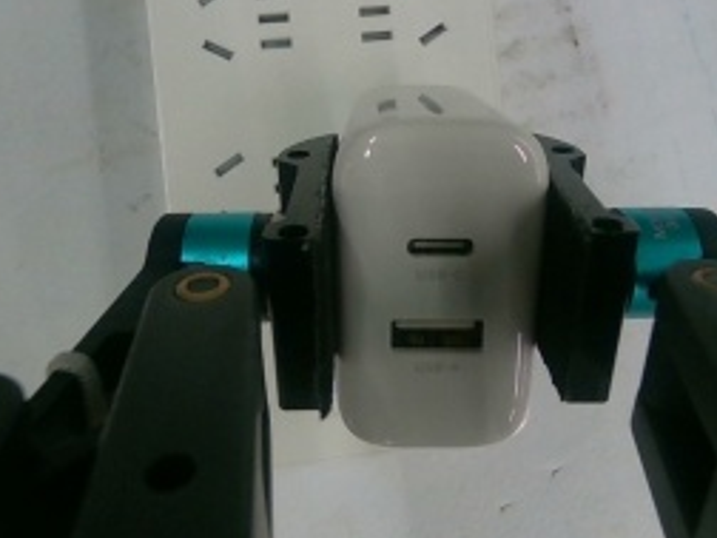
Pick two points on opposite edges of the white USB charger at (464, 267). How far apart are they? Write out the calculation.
Actual span ≈ 3.1 cm
Opposite edges: (342, 267), (536, 267)
Span in pixels = 536 - 342 = 194 px
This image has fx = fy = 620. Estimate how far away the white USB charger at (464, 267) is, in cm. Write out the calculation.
Depth = focal length * actual span / span in pixels = 620 * 3.1 / 194 = 9.9 cm
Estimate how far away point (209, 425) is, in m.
0.055
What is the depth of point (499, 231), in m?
0.095
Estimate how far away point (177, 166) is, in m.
0.152
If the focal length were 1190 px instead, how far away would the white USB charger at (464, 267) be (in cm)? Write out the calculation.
Depth = focal length * actual span / span in pixels = 1190 * 3.1 / 194 = 19.0 cm
